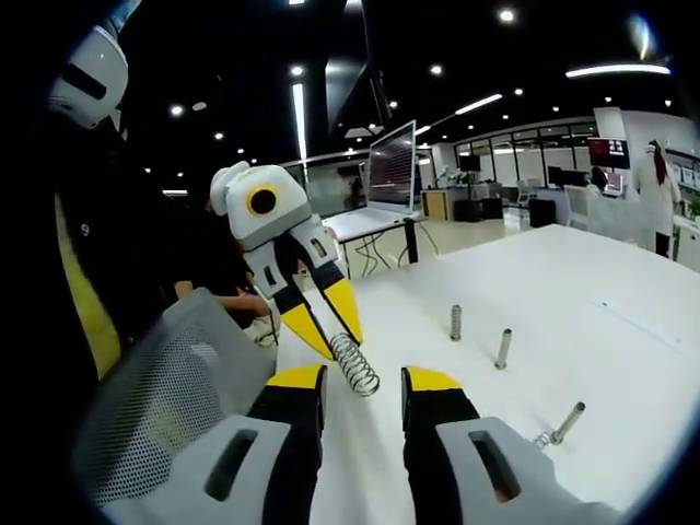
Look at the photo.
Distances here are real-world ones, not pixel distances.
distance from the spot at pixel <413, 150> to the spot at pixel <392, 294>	35.0 centimeters
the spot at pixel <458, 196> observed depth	463.1 centimeters
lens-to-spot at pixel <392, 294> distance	51.0 centimeters
